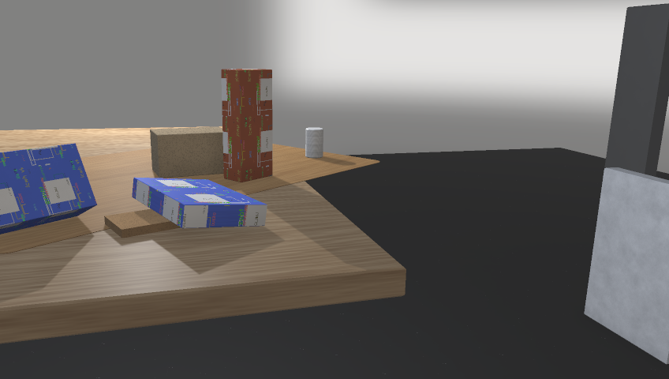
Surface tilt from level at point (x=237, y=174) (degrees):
90
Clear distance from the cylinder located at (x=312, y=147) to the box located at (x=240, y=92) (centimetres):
16
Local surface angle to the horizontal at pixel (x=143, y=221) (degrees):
1
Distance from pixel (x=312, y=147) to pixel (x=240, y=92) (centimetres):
26
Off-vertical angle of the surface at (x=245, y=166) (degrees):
0
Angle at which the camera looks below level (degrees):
14
